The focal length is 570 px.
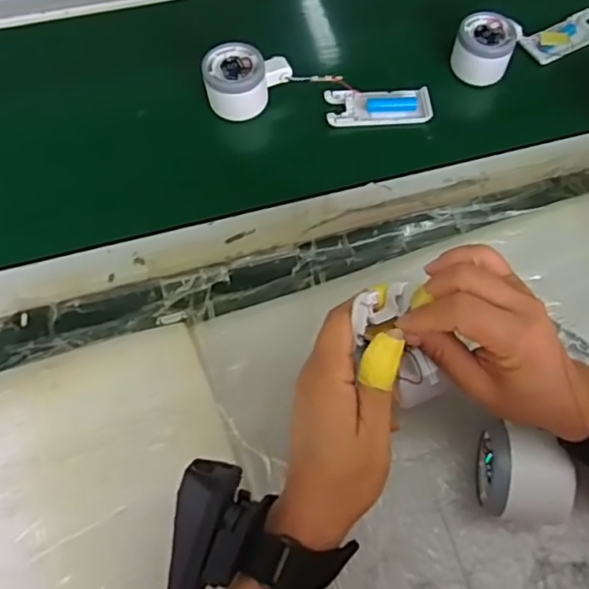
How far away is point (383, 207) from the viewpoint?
20.12 inches

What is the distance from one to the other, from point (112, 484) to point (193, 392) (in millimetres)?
77

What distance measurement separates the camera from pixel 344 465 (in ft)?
1.06

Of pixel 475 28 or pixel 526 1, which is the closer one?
pixel 475 28

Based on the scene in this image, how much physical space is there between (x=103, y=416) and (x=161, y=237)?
151 mm

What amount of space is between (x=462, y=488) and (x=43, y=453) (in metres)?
0.29

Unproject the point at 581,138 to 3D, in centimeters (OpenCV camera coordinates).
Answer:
(28.0, -15.2, 52.3)

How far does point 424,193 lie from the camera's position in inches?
20.30

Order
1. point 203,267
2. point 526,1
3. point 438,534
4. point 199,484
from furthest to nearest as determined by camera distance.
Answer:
point 526,1 > point 203,267 > point 438,534 > point 199,484

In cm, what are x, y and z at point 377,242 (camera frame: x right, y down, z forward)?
(7.4, -4.8, 50.3)

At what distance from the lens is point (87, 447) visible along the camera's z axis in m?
0.43

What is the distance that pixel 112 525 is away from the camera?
1.372ft

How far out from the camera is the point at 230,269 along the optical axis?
49.5cm

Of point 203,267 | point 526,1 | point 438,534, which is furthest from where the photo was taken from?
point 526,1

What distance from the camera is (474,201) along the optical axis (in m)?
0.51

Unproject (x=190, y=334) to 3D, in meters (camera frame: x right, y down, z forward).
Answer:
(-0.080, 0.028, 0.466)

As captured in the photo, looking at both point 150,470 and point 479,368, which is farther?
point 150,470

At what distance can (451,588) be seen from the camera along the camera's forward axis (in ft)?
1.31

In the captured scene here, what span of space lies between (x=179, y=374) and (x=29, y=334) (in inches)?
5.05

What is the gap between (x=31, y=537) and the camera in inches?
16.44

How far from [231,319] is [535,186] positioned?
30.3cm

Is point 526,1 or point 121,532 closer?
point 121,532
